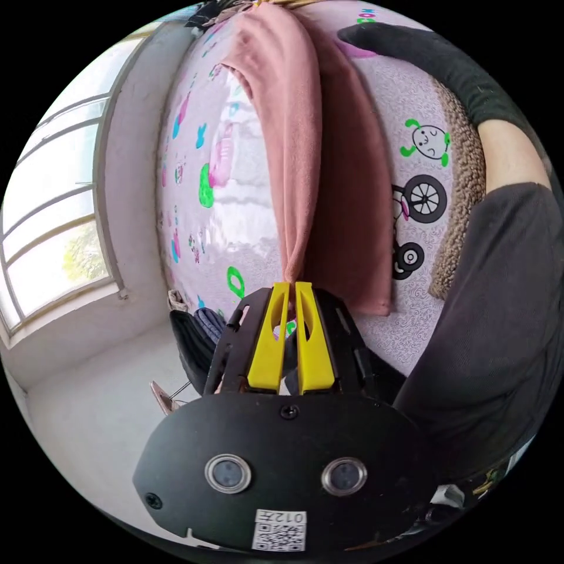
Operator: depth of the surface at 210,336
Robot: 0.452 m
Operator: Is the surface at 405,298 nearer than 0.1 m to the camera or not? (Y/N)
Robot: N
